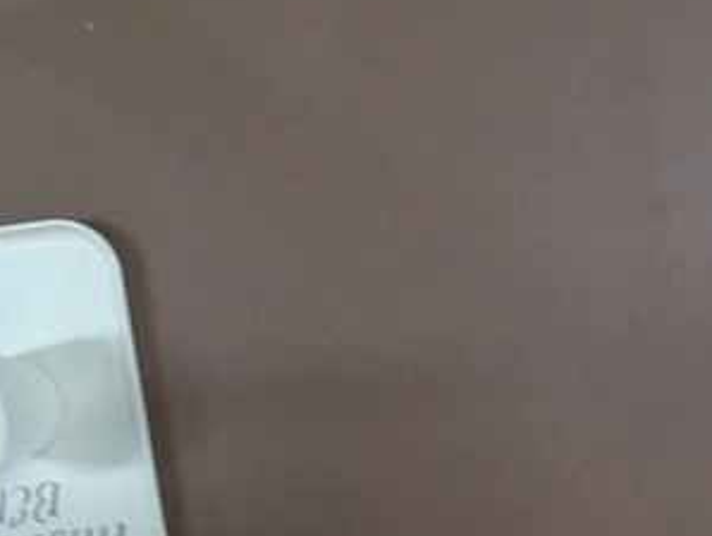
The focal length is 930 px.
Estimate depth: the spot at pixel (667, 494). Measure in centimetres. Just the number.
50.8
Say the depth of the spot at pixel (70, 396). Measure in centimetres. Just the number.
56.2
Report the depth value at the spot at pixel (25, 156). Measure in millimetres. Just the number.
574
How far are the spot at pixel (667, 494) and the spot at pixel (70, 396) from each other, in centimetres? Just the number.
35.1
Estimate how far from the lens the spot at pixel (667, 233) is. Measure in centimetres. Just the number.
51.2
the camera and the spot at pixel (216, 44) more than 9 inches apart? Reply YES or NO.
YES
